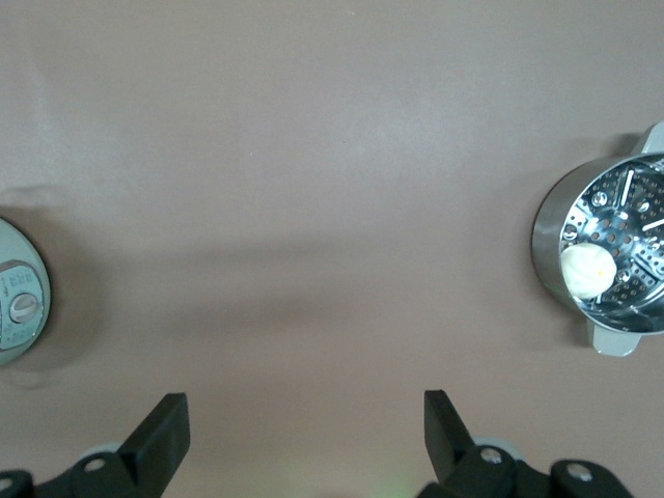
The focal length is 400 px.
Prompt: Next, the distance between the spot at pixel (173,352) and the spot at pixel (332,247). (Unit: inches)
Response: 11.9 inches

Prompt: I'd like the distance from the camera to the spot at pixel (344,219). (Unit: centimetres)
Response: 58.5 centimetres

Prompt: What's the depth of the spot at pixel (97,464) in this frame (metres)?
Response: 0.102 metres

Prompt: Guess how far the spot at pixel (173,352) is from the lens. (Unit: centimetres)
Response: 63.1 centimetres

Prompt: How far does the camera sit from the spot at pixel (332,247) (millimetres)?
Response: 593 millimetres

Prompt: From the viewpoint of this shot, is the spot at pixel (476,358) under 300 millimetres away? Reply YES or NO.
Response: NO

